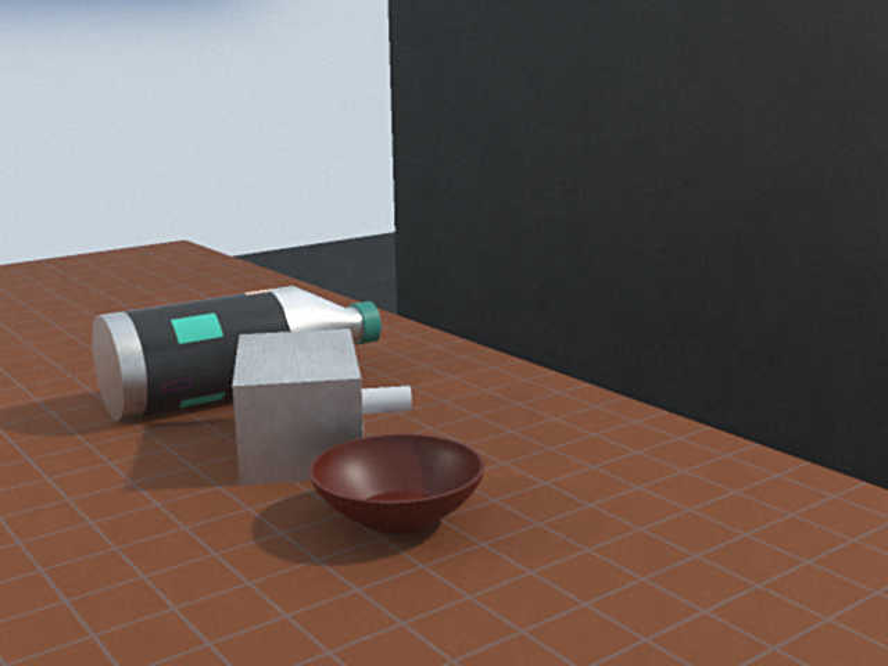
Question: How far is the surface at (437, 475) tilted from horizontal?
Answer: 44 deg

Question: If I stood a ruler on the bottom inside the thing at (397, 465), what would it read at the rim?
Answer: 2.4 cm

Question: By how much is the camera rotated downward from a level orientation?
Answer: 16 deg

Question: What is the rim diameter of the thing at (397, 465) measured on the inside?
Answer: 8.5 cm

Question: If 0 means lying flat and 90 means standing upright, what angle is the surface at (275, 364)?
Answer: 0 deg

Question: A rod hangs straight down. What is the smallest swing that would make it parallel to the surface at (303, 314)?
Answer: 40 deg

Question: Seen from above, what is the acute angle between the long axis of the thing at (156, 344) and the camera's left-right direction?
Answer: 32 deg

